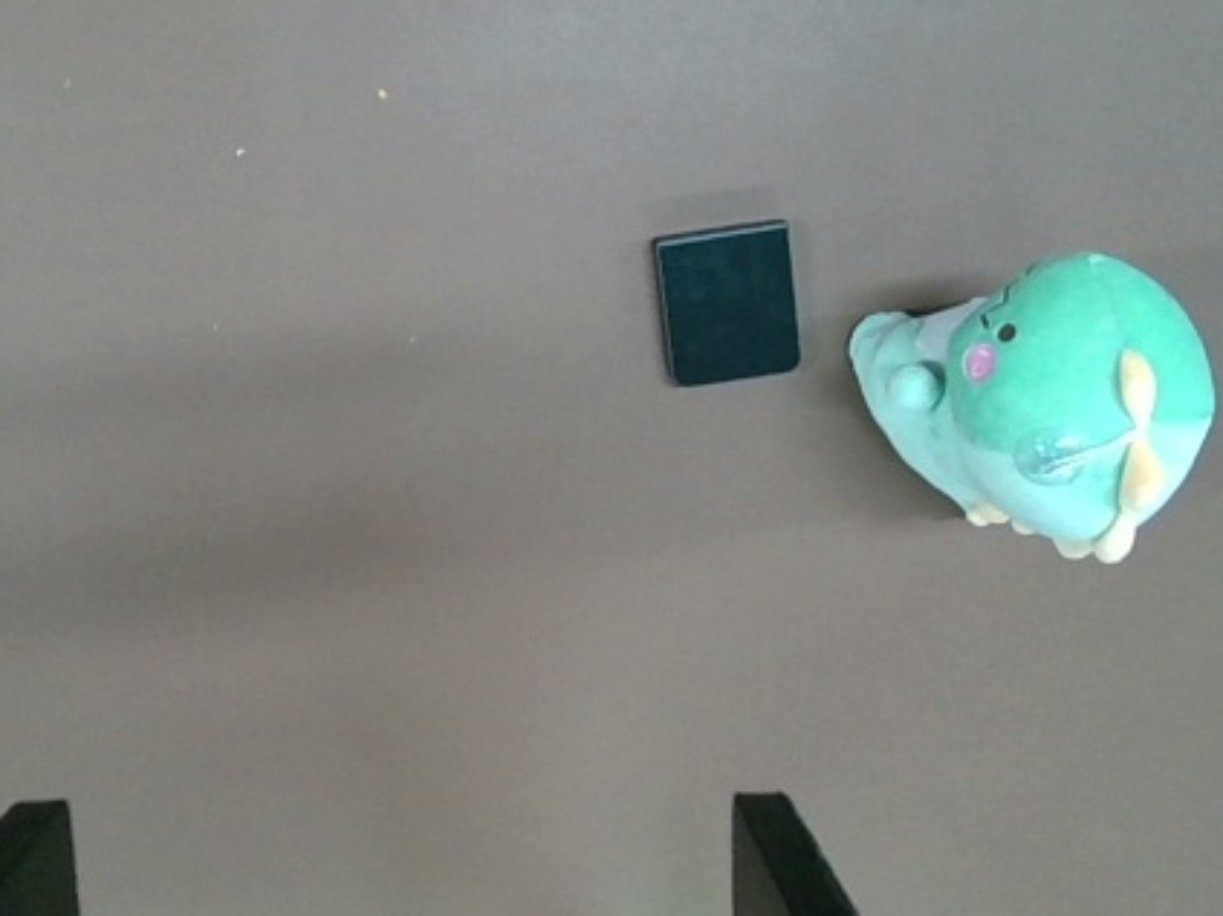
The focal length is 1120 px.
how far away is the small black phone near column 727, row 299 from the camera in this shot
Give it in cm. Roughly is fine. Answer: Approximately 61 cm
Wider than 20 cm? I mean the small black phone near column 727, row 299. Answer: No
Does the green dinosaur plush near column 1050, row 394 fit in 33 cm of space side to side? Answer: Yes
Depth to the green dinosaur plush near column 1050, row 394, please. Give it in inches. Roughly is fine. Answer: Approximately 18 in
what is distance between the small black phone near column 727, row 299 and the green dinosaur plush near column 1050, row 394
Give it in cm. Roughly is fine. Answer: Approximately 19 cm
